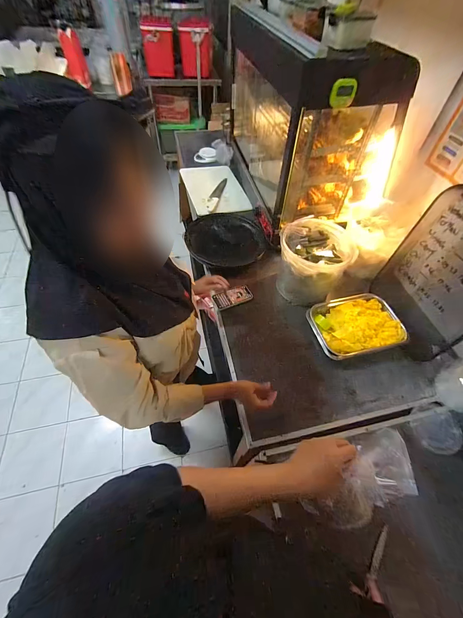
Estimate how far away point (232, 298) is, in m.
0.993
